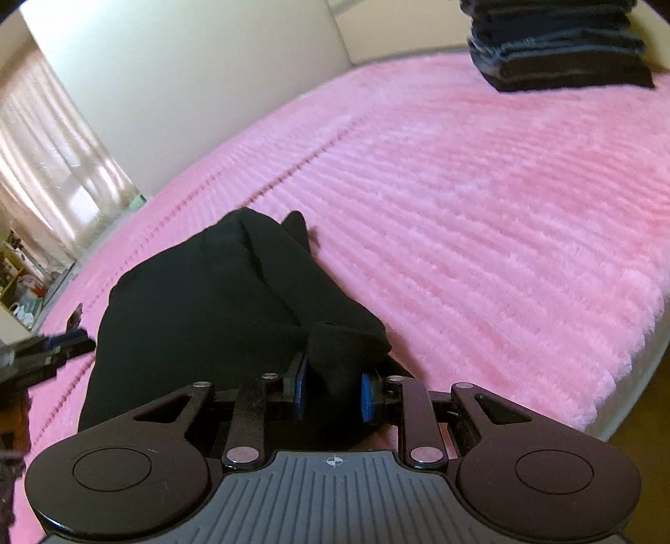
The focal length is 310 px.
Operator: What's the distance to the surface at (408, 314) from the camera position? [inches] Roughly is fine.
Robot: Roughly 9 inches.
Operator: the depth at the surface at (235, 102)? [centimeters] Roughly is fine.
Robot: About 116 centimeters from the camera.
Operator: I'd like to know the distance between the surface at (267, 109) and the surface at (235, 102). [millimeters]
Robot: Just about 156 millimeters.
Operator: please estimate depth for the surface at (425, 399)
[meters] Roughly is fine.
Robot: It's 0.08 meters away.
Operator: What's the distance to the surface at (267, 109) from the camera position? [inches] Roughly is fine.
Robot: It's roughly 49 inches from the lens.
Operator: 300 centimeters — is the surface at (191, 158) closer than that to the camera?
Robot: yes
